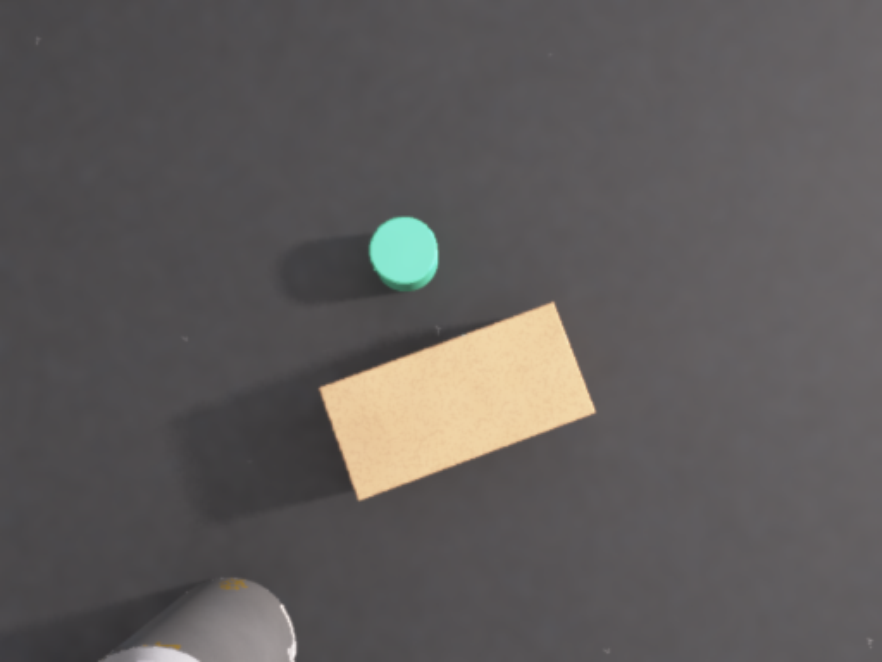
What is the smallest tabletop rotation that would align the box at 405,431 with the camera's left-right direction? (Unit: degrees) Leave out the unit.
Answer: 20
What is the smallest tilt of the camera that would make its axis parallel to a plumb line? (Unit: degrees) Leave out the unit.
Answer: 5
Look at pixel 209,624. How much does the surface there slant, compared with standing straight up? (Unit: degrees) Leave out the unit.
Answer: 0
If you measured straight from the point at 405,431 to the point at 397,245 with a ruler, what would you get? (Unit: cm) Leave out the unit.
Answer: 9.8
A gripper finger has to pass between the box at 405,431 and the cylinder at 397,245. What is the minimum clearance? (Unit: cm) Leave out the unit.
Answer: 3.6
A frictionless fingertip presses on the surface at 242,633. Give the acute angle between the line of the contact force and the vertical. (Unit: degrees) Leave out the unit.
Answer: 90
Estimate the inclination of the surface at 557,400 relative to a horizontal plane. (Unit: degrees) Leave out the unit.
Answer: 0
